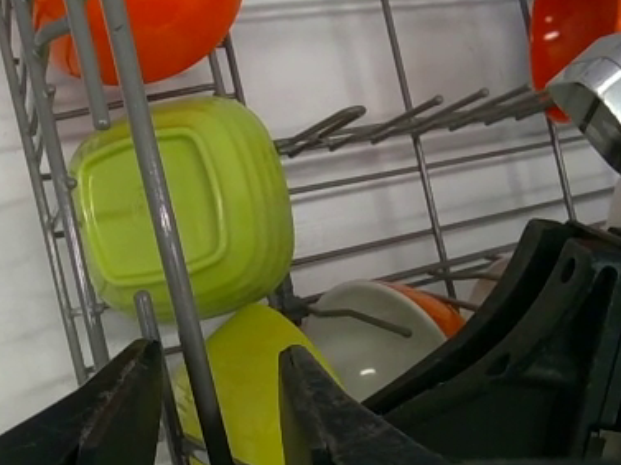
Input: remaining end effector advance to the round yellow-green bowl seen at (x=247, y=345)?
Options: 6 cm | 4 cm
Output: 6 cm
